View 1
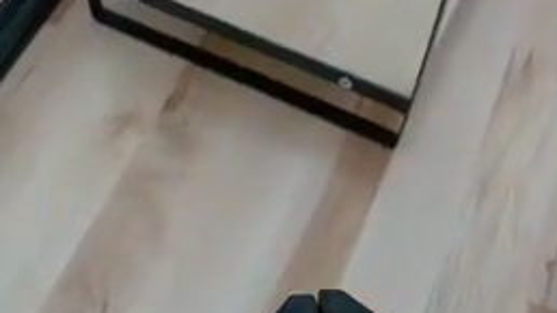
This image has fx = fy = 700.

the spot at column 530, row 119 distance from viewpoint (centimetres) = 41.0
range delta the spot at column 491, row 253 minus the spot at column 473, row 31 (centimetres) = -7.5
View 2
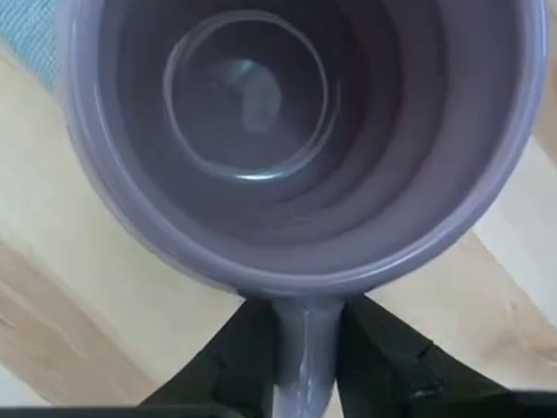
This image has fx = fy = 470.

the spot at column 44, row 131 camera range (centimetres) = 17.0
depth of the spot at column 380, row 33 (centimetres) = 13.1
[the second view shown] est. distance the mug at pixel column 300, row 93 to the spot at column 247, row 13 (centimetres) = 2.9
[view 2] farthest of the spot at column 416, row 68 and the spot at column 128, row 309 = spot at column 128, row 309
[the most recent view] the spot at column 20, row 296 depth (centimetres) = 17.7
